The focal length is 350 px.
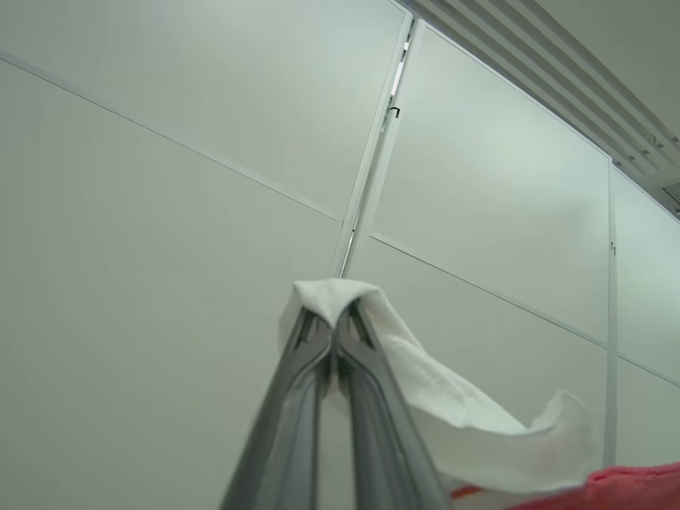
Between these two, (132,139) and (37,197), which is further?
(132,139)

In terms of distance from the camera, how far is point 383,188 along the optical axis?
2.171 feet

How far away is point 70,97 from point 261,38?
0.321 meters

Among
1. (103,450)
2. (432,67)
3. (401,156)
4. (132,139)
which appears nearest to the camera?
(103,450)

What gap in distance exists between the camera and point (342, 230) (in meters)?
0.624

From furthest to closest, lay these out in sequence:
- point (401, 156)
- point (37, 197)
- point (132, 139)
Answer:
point (401, 156), point (132, 139), point (37, 197)

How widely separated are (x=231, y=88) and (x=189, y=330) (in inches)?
15.66

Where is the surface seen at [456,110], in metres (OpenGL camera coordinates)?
(0.248, 0.305, -0.750)

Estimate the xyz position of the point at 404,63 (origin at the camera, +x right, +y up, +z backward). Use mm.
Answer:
(133, 393, -728)

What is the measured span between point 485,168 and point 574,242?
1.076 feet

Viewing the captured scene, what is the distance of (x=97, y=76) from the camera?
0.532m

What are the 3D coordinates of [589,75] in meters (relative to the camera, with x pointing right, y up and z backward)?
(0.858, 0.619, -1.192)

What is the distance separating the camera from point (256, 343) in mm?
505

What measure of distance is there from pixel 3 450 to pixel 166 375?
20.7 centimetres

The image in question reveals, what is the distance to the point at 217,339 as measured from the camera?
0.487 metres

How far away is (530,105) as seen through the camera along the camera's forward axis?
91.7 centimetres

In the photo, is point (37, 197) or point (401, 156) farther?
point (401, 156)

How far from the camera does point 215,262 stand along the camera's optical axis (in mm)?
511

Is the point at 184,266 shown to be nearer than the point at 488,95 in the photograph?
Yes

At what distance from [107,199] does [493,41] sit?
117.3 cm

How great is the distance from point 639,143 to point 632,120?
0.326 feet

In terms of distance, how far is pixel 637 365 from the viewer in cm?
81.9

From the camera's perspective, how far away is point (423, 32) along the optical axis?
0.793 m
